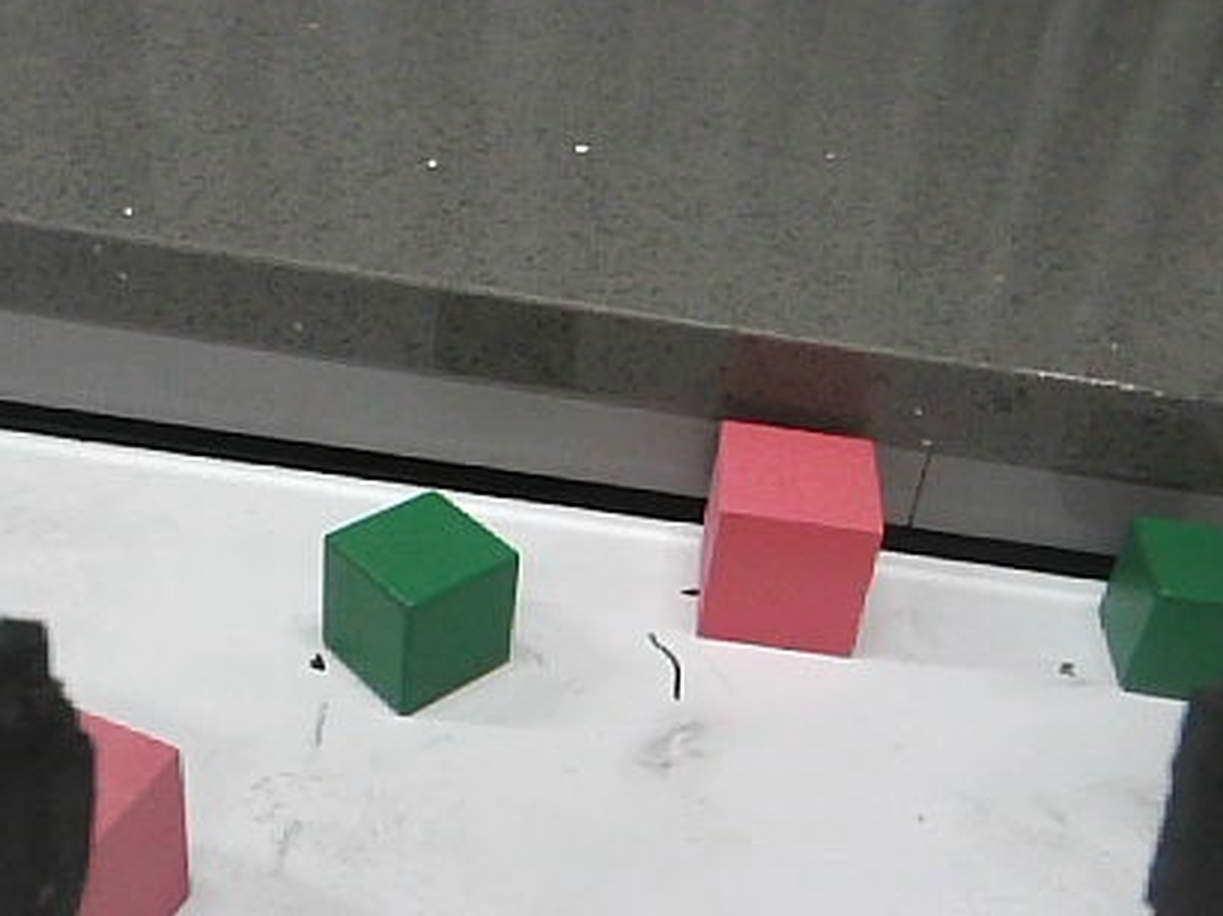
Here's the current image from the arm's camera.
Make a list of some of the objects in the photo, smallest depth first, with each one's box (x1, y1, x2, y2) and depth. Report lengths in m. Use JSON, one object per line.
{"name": "green block", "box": [322, 492, 519, 713], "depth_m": 0.469}
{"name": "red block", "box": [698, 424, 883, 656], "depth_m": 0.512}

